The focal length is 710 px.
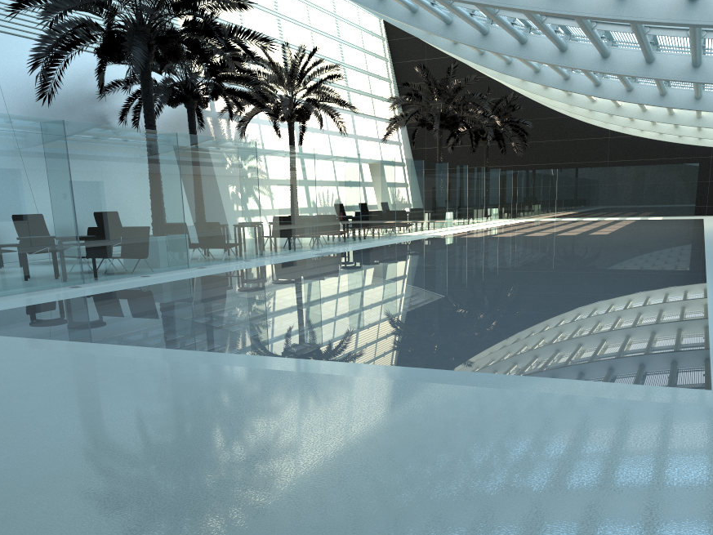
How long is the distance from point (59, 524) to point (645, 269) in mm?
11873

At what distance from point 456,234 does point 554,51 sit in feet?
34.9

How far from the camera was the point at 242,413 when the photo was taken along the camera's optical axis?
435 cm

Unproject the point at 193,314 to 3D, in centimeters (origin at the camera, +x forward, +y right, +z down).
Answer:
(883, -201, 59)

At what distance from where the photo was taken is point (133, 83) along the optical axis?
2174cm

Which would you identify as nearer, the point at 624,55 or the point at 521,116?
the point at 624,55

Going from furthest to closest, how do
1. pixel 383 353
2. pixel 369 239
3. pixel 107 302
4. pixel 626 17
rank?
pixel 369 239 > pixel 626 17 > pixel 107 302 > pixel 383 353

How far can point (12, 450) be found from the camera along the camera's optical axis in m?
3.78

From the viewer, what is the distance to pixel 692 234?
23180 mm

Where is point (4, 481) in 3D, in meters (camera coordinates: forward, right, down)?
(3.32, -1.70, 1.02)

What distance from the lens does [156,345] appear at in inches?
273

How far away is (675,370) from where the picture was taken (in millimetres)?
5332

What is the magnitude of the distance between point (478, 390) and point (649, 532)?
2.17 m

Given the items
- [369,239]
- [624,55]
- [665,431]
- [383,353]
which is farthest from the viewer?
[369,239]

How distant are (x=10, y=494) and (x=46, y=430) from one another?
0.98 meters

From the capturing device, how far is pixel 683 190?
3783 cm

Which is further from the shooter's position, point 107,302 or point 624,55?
point 624,55

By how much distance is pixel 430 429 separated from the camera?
3937 millimetres

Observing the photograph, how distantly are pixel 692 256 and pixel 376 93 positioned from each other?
29.2 m

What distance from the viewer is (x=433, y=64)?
145 ft

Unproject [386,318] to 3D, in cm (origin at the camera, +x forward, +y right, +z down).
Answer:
(818, 35, 58)

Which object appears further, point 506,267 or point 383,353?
point 506,267

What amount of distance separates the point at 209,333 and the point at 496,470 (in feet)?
15.6
